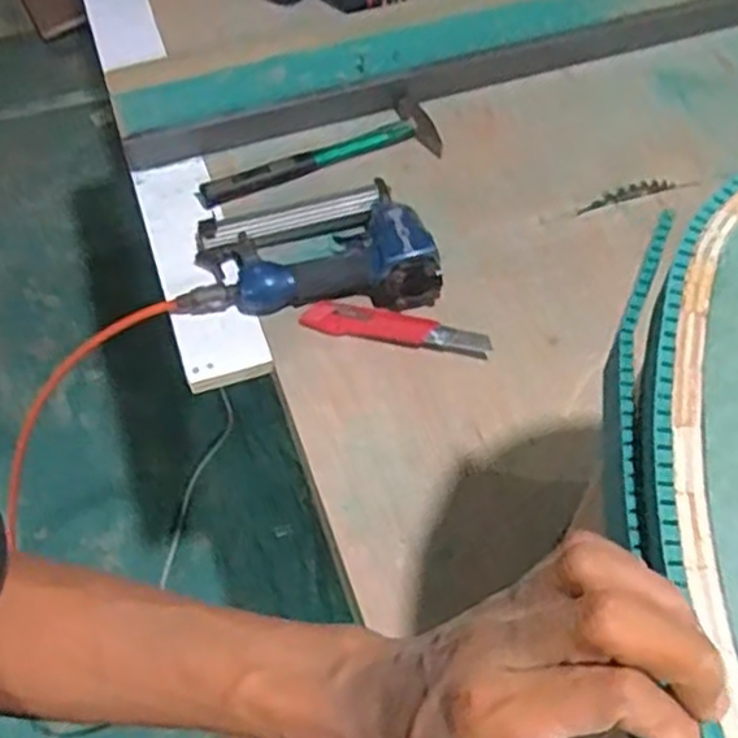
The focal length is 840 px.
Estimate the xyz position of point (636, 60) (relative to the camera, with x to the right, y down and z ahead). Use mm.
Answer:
(311, -358, 1045)

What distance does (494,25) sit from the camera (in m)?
1.048

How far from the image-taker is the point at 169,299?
83.4 cm

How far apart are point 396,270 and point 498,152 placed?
0.254 m

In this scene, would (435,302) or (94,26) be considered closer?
(435,302)

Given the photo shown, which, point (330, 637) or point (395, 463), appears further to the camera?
point (395, 463)

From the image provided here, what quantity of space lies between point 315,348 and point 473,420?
0.169 meters

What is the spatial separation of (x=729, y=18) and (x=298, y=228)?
59.8 cm

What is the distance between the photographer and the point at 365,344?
81.7 cm

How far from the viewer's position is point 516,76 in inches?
40.69

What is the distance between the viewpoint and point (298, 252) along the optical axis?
89.1 centimetres

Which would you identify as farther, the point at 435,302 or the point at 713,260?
the point at 435,302

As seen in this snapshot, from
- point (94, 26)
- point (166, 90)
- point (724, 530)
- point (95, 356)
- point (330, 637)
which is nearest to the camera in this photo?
point (724, 530)

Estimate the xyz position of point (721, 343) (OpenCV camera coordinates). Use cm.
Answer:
(14.4, -0.9, 35.3)

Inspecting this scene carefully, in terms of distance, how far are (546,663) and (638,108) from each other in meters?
0.877

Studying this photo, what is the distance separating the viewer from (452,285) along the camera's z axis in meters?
0.848

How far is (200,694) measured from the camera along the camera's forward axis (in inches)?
13.27

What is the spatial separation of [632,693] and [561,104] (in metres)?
0.874

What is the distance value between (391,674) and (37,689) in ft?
0.539

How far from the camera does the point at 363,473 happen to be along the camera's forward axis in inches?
28.80

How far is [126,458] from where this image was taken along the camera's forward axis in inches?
68.92

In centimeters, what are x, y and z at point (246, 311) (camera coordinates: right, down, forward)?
(-12.3, -5.6, 84.1)

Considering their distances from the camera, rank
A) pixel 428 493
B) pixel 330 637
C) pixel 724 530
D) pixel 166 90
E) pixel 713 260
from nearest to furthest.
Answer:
1. pixel 724 530
2. pixel 330 637
3. pixel 713 260
4. pixel 428 493
5. pixel 166 90
